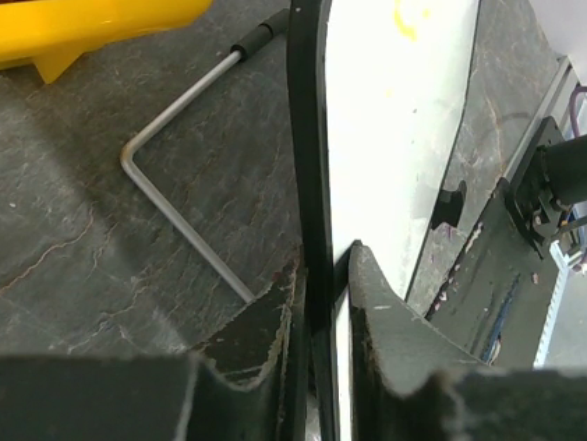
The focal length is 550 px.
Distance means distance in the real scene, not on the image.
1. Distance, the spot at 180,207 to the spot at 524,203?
I get 35 cm.
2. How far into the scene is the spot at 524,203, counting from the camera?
About 48 cm.
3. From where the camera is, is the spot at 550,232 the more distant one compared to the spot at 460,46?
yes
